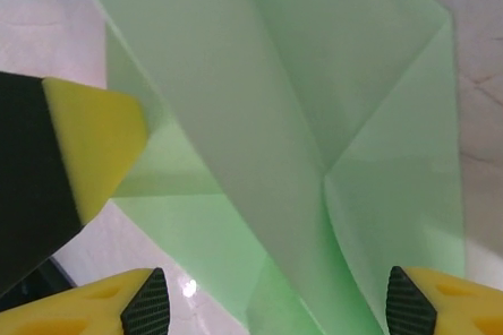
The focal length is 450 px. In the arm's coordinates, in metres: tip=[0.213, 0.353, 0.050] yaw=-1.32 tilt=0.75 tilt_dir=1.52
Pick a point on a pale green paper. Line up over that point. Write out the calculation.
Pale green paper: at (287, 61)
Where the gripper would land: (375, 221)
Offset right in the image: about -0.031 m
Offset up in the image: about 0.042 m
Image right, in the arm's axes = (cos(yaw), sin(yaw)) = (cos(-1.32), sin(-1.32)) = (0.248, -0.969)
Image up, in the arm's axes = (-sin(yaw), cos(yaw)) = (0.969, 0.248)
Move = offset right * image right + offset up * image up = -0.031 * (0.248, -0.969) + 0.042 * (0.969, 0.248) = (0.033, 0.040) m
Target = tip + move = (0.213, 0.353) + (0.033, 0.040) = (0.246, 0.393) m
Distance to move = sqrt(0.033^2 + 0.040^2) = 0.052 m
Lined up before moving (within 0.02 m)? 0.052 >= 0.02, so no
